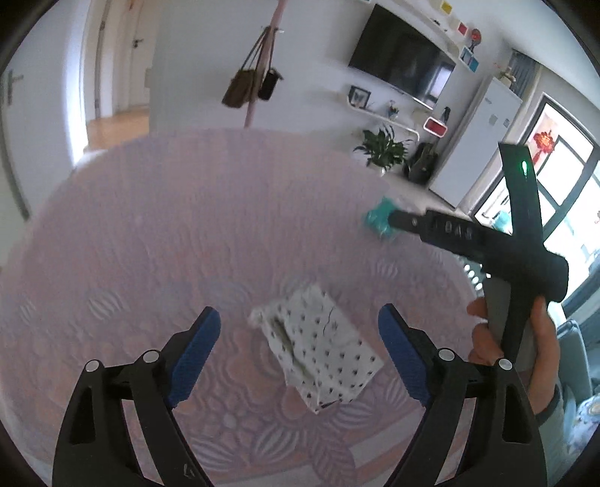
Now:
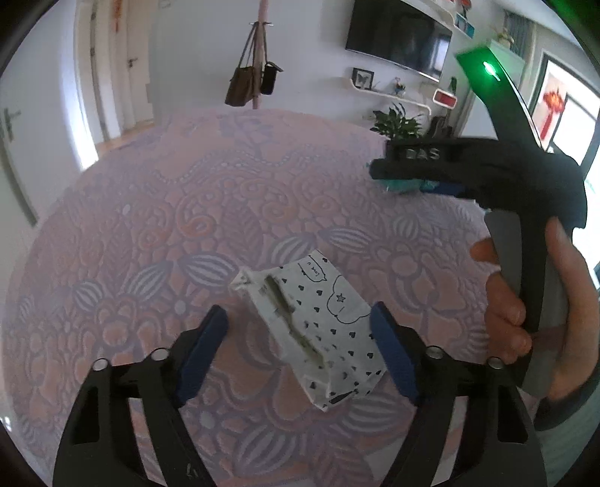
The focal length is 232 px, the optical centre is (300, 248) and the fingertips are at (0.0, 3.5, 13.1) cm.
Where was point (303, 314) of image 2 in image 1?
[305, 338]
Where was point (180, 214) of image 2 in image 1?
[195, 235]
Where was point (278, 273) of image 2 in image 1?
[284, 303]
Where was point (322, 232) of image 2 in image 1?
[320, 267]
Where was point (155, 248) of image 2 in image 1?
[172, 266]
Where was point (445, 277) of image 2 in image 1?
[415, 314]
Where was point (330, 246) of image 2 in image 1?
[326, 281]
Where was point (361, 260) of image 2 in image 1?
[350, 295]
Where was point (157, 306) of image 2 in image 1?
[179, 323]
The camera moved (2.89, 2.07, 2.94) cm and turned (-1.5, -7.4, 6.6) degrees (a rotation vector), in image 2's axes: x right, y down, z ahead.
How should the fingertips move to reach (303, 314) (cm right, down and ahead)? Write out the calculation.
Match in image 1: (305, 338)
Lens distortion: small
Without the rotation = (305, 338) rotated by (1.5, 7.4, -6.6) degrees = (345, 329)
Shift in x = 345 − 303 = 42 px
Pixels from centre = 345 − 300 = 45 px
Depth = (focal length × move right − pixels from centre × move ahead) / shift = (232 × 2.89 − 45 × 2.94) / 42 = (670.48 − 132.3) / 42 = 538.18 / 42 = 12.8 cm
Right of the camera ≈ 0.2 cm
Down from the camera ≈ 3.8 cm
Offset = (right, down, depth) − fingertips = (0.2, 3.8, 12.8) − (0.0, 3.5, 13.1) = (0.2, 0.3, -0.3) cm
Between the fingers? yes
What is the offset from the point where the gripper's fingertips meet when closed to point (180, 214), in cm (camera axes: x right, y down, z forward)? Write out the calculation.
Match in image 1: (195, 235)
Lens distortion: too large to triangulate
Estimated depth ≈ 16.8 cm
Right of the camera ≈ -9.6 cm
Down from the camera ≈ -2.7 cm
Offset = (right, down, depth) − fingertips = (-9.6, -2.7, 16.8) − (0.0, 3.5, 13.1) = (-9.6, -6.2, 3.7) cm
Between the fingers? no
